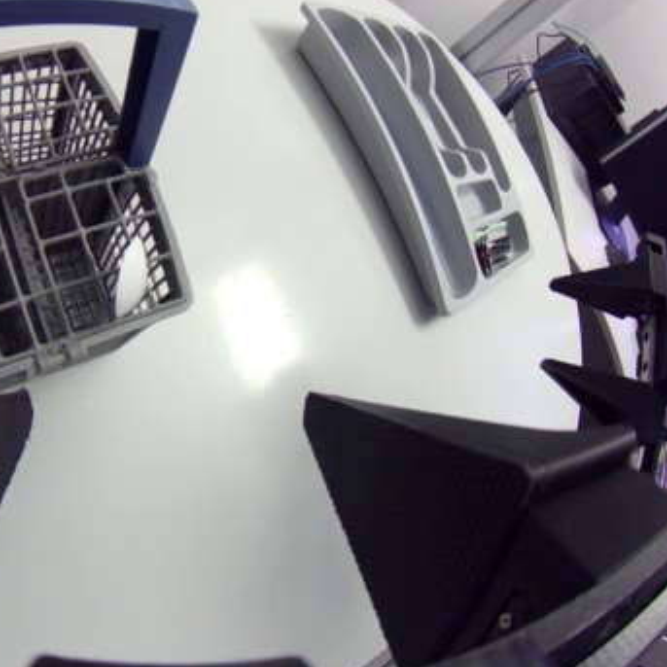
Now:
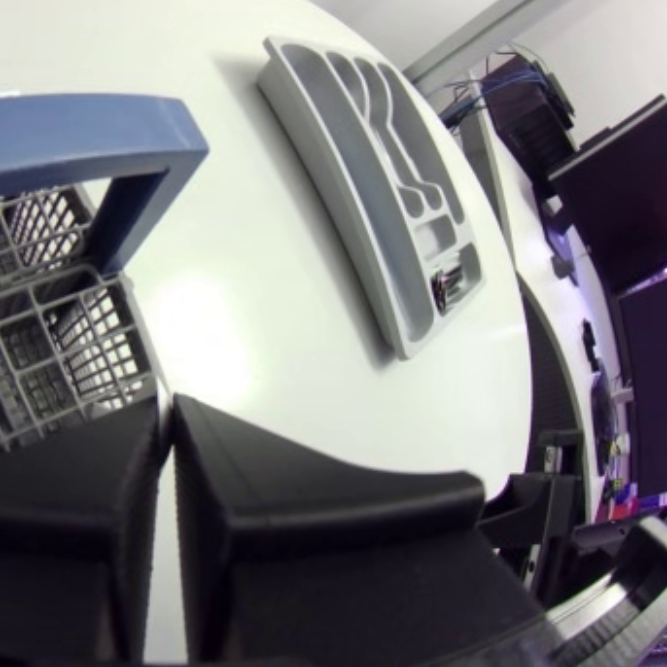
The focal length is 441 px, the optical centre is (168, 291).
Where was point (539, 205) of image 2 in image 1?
[593, 192]
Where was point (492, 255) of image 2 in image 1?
[541, 230]
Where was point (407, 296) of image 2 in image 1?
[449, 252]
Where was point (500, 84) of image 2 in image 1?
[550, 66]
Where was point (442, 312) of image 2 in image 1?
[486, 275]
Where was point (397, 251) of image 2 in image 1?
[440, 211]
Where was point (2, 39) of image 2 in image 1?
hidden
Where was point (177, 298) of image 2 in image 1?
[216, 235]
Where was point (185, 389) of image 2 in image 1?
[220, 321]
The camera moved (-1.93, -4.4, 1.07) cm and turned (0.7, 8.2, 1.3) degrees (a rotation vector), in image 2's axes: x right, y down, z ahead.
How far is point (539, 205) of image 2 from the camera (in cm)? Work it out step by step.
In image 1: (593, 192)
Lens distortion: too large to triangulate
Depth: about 96.4 cm
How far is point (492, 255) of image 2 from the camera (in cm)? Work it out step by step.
In image 1: (541, 230)
Lens distortion: too large to triangulate
Depth: about 62.6 cm
